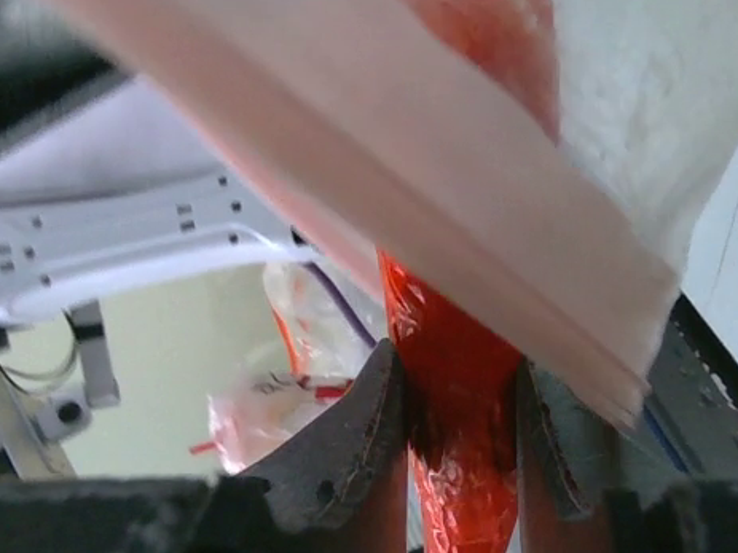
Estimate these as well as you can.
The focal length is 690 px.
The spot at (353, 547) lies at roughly 6.6 cm from the camera.
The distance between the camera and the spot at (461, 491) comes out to 12.9 cm.
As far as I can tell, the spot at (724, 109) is 28.2 cm from the camera.
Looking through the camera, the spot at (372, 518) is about 7.7 cm away.
